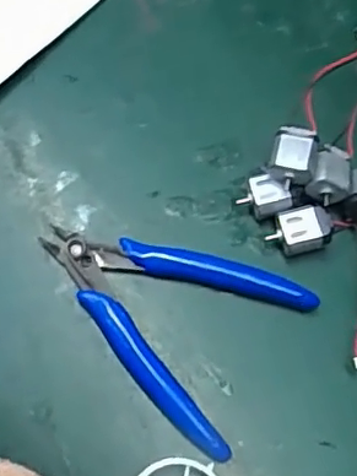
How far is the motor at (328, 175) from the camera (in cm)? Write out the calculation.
Edges: (326, 145), (326, 206)
Actual size: about 2.8 cm
Size in pixels = 206 - 145 = 61 px
Focal length: about 690 px
Depth = focal length * actual size / size in pixels = 690 * 2.8 / 61 = 31.7 cm
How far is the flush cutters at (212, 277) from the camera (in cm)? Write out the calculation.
Edges: (52, 226), (229, 459)
Actual size: about 12.7 cm
Size in pixels = sqrt((229 - 52)^2 + (459 - 226)^2) = 293 px
Depth = focal length * actual size / size in pixels = 690 * 12.7 / 293 = 29.9 cm
